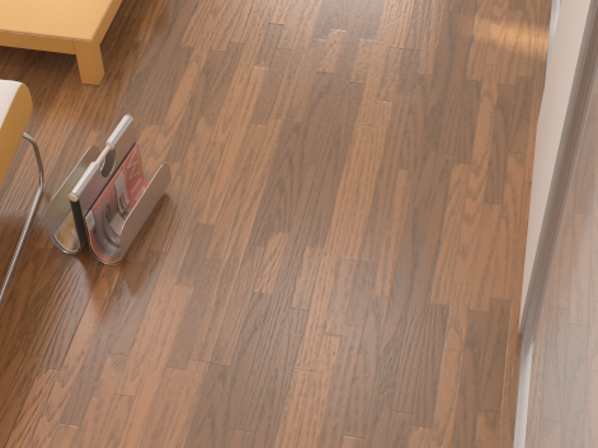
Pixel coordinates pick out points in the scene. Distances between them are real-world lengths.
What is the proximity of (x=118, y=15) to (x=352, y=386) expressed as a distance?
1.45 m

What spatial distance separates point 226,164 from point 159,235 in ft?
0.93

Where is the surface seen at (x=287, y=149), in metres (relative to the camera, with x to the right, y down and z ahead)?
(-0.03, -0.19, 2.87)

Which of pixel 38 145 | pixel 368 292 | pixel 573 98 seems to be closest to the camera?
pixel 573 98

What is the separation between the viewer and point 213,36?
3198mm

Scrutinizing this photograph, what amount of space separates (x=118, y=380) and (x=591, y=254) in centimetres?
122

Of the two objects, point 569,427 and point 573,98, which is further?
point 573,98

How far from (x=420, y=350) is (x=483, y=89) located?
35.6 inches

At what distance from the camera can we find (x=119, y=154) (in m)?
2.61

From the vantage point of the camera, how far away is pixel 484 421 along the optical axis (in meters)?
2.29

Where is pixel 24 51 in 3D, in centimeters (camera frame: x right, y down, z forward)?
(-76, -48, 316)

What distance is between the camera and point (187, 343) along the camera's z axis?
2443 millimetres

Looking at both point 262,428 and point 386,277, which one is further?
point 386,277

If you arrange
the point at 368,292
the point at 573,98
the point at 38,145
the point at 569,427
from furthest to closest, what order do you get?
the point at 38,145 > the point at 368,292 > the point at 573,98 > the point at 569,427

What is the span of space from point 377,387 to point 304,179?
25.6 inches

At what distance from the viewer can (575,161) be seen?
188 cm

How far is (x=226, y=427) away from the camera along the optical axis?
2.29m

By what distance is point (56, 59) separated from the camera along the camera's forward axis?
3.13 metres

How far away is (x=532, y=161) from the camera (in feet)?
9.27

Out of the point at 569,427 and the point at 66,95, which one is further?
the point at 66,95

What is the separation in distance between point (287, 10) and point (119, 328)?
1218 millimetres

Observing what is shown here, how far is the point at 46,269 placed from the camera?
2596mm

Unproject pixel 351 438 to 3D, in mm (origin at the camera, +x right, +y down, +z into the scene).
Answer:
(106, 436, 2267)
